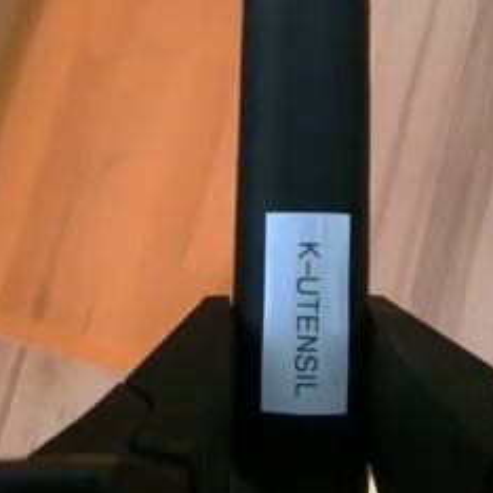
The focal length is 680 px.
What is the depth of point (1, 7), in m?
0.365
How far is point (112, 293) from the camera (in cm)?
35.5
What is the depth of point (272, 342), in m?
0.094
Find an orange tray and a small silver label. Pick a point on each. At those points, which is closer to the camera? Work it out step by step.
Orange tray: at (49, 239), depth ≈ 36.5 cm
Small silver label: at (306, 327), depth ≈ 9.4 cm
Depths: 9.4 < 36.5
Closer to the camera: small silver label
